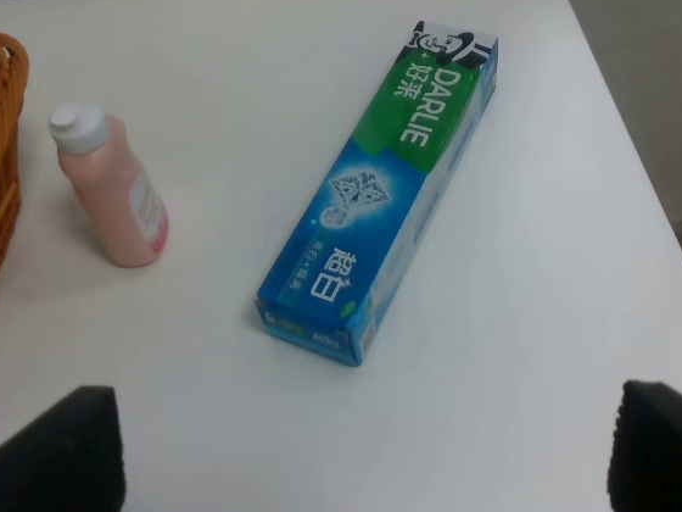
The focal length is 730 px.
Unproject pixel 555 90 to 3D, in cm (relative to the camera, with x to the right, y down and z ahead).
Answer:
(14.7, -11.3, 50.3)

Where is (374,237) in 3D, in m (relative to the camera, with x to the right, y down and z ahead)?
(0.018, -0.010, 0.389)

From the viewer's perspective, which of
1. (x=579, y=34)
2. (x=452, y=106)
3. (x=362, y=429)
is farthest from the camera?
(x=579, y=34)

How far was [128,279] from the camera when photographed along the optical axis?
0.44 m

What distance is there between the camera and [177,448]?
1.235 feet

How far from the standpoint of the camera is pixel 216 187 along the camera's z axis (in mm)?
479

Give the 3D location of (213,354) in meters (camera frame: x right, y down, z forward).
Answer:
(-0.070, 0.054, 0.406)

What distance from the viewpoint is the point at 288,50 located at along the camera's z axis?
55.3cm

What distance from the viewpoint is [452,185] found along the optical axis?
461mm

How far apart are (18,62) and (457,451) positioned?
328mm

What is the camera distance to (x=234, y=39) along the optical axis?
567 millimetres

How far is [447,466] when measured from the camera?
35.8 centimetres

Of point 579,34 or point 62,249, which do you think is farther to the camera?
point 579,34

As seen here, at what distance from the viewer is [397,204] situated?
0.40 metres

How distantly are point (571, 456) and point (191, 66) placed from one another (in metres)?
0.38

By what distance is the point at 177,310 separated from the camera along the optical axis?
0.42 m

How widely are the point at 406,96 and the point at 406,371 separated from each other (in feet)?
0.55

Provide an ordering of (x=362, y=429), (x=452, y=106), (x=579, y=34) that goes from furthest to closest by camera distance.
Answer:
(x=579, y=34) → (x=452, y=106) → (x=362, y=429)

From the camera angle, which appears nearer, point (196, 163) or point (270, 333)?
point (270, 333)

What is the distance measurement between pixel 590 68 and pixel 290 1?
239 millimetres

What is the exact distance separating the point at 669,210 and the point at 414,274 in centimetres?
88.6

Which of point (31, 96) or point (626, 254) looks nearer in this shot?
point (626, 254)

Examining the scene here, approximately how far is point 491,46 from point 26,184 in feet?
1.04
